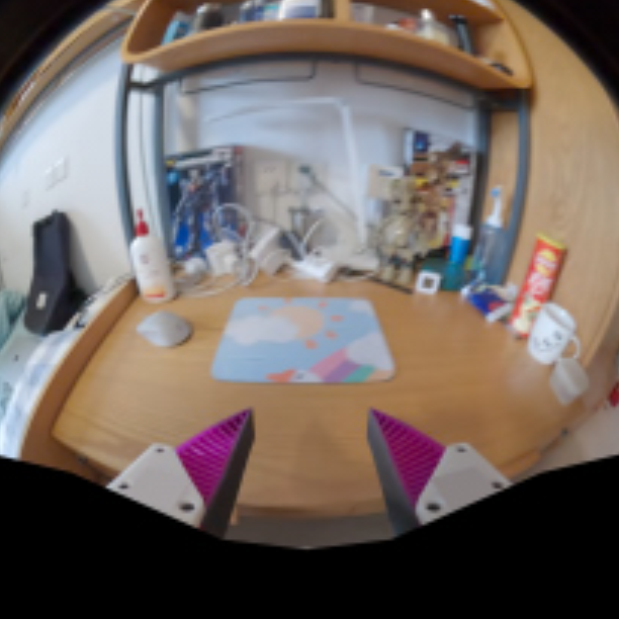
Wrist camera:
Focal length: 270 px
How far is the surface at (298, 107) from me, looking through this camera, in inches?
22.0 inches.
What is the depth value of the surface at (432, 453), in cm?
9.4 centimeters.
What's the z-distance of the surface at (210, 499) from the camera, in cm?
6.7 centimeters.
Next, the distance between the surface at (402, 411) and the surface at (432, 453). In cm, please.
21.8 centimeters.
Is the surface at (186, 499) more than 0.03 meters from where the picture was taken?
Yes.
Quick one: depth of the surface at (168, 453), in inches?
3.4 inches.
